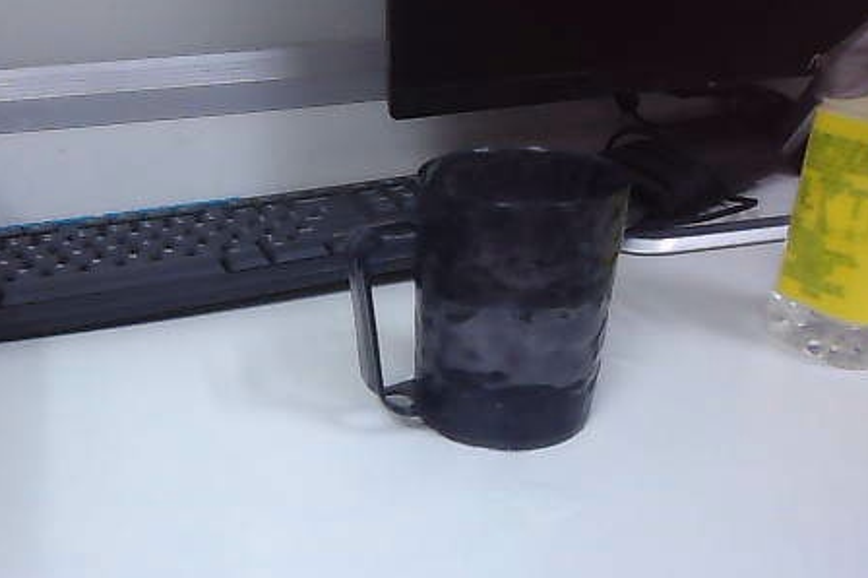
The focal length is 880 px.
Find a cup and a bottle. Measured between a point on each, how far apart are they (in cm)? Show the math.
Cup: at (520, 297), depth ≈ 31.2 cm
Bottle: at (855, 202), depth ≈ 36.3 cm
Offset across the image ≈ 15.6 cm
Depth offset = 36.3 - 31.2 = 5.1 cm
Straight-line distance = √(offset across the image² + depth offset²) = √(15.6² + 5.1²) = 16.4 cm
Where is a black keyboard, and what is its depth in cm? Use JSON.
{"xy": [130, 260], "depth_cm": 47.6}
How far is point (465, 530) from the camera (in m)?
0.303
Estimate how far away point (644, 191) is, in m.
0.540
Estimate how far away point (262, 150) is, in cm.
57.7
